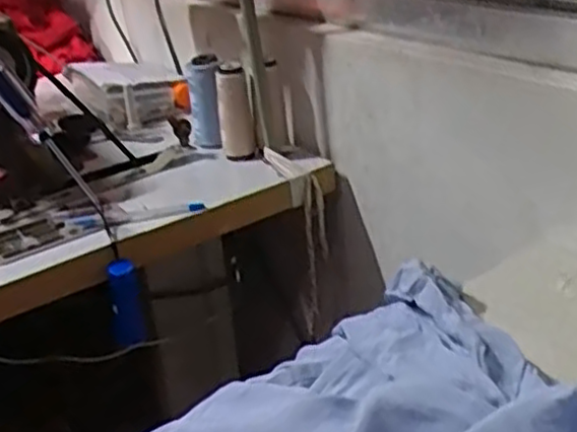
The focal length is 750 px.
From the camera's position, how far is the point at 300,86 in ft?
3.18

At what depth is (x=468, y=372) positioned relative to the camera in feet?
1.53

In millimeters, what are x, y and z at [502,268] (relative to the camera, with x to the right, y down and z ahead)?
(192, 47, 673)

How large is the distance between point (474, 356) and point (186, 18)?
0.89 m

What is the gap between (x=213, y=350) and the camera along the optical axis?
1.02m

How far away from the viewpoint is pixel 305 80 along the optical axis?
95.1cm

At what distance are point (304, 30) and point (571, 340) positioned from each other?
51.5 cm

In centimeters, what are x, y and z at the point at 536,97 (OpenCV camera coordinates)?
(22.4, -10.7, 67.4)

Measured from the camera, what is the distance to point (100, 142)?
1.05 meters

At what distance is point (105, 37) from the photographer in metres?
1.48

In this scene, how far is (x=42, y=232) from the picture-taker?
31.82 inches

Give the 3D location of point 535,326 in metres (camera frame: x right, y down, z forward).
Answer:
(0.195, 0.087, 0.590)

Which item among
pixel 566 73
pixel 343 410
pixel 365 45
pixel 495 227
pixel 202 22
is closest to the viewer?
pixel 343 410

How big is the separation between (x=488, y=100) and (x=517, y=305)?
0.692 ft

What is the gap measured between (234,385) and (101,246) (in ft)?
0.98

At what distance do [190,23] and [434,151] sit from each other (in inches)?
22.69

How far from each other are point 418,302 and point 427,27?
343 mm

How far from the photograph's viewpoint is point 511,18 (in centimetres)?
70.7

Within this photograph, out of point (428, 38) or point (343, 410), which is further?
point (428, 38)

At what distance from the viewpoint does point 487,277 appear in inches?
26.10

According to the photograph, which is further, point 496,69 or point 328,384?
point 496,69

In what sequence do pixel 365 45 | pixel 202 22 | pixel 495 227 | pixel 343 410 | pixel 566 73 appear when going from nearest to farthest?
1. pixel 343 410
2. pixel 566 73
3. pixel 495 227
4. pixel 365 45
5. pixel 202 22

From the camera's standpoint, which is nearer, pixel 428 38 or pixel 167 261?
pixel 428 38
